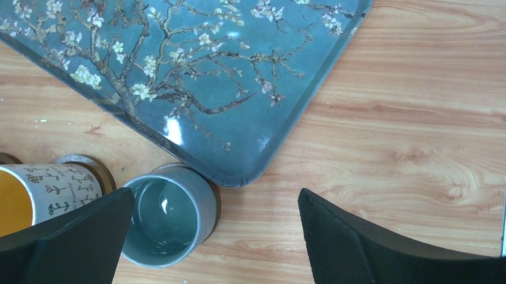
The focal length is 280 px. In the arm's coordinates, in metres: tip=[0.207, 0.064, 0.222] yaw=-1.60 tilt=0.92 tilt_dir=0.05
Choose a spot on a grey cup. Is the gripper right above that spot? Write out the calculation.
Grey cup: at (174, 217)
Spot straight below the gripper: (236, 180)
Gap right in the image ~ -0.078 m
Gap up in the image ~ -0.046 m
Image right, in the arm's axes = (cos(yaw), sin(yaw)) = (cos(-1.60), sin(-1.60)) = (-0.029, -1.000)
Image up, in the arm's axes = (-sin(yaw), cos(yaw)) = (1.000, -0.029)
Move = gap right * image right + gap up * image up = -0.078 * (-0.029, -1.000) + (-0.046) * (1.000, -0.029) = (-0.044, 0.079) m
Goal = tip + move = (0.207, 0.064) + (-0.044, 0.079) = (0.163, 0.143) m
Length of the move = sqrt((-0.044)**2 + 0.079**2) = 0.090 m
Lined up (within 0.02 m)? 0.090 >= 0.02, so no
